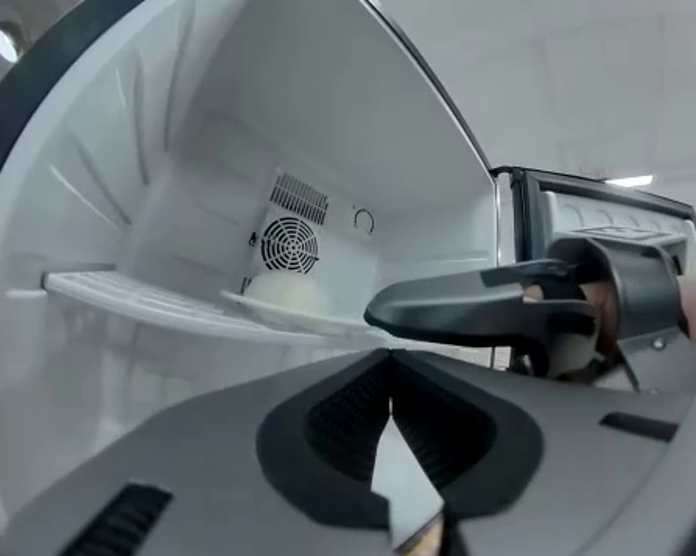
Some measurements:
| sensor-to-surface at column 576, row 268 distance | 79 millimeters |
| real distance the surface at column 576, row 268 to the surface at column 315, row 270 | 299 millimeters |
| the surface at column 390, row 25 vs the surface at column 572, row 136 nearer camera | the surface at column 390, row 25 |
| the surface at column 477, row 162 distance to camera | 248 millimeters |
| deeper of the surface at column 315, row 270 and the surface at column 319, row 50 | the surface at column 315, row 270 |
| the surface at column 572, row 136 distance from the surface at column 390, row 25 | 3909 millimeters |
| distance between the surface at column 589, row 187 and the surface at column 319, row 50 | 395 millimeters |
